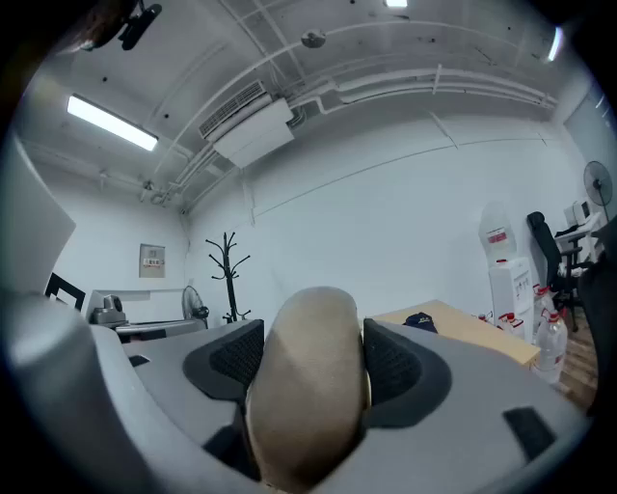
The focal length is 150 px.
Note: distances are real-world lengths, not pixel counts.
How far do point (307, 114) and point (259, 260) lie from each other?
2314mm

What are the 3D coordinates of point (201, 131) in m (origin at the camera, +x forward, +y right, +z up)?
(1.277, -1.392, 1.462)

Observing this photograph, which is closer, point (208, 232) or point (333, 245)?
point (333, 245)

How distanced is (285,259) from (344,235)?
0.724 metres

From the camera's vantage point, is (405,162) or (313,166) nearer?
(405,162)

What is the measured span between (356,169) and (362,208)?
52.0cm

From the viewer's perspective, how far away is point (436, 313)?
823 millimetres

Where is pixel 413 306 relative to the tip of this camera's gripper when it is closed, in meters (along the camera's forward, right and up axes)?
(1.028, 0.937, -0.484)

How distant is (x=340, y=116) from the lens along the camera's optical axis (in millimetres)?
1767

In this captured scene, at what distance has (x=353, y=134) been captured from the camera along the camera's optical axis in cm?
163.8

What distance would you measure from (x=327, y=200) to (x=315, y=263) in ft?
2.412

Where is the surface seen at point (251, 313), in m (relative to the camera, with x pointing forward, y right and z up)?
(1.763, -0.804, -0.864)

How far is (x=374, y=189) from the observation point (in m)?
1.447

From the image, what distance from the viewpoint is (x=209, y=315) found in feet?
6.843

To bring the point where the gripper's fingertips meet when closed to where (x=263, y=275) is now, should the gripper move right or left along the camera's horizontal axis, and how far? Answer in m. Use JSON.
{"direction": "left", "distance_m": 0.601}

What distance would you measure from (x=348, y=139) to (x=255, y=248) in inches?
75.64

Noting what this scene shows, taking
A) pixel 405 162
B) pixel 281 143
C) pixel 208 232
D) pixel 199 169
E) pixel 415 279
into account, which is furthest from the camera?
pixel 208 232

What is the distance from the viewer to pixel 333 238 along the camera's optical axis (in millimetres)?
1530

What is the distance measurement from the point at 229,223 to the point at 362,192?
1994 millimetres

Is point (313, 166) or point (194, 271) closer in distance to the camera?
point (313, 166)

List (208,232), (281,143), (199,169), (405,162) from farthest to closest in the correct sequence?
1. (208,232)
2. (199,169)
3. (281,143)
4. (405,162)

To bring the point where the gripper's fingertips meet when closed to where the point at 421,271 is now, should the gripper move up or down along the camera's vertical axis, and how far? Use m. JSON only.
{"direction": "down", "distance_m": 0.168}

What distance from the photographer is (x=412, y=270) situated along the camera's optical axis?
3.947 feet

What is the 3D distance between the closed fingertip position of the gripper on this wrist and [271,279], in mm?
1724

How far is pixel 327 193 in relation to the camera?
64.51 inches

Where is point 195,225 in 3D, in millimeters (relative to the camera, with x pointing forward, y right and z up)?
(2592, -2463, 479)

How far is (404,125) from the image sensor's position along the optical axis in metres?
1.401
